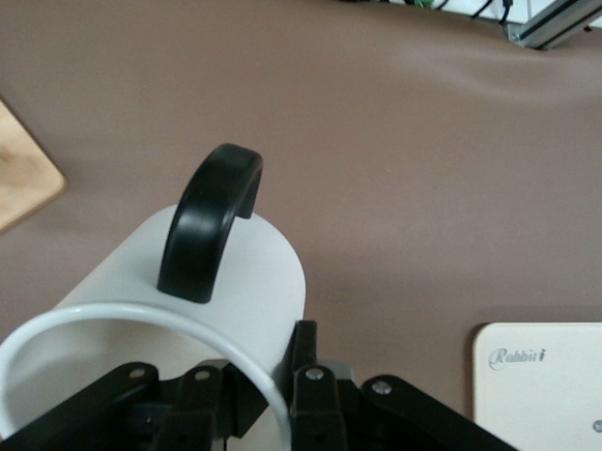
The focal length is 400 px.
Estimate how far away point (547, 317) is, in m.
0.554
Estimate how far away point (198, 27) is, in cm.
49.3
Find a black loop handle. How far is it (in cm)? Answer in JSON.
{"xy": [208, 220], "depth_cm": 10.9}
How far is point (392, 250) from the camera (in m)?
0.514
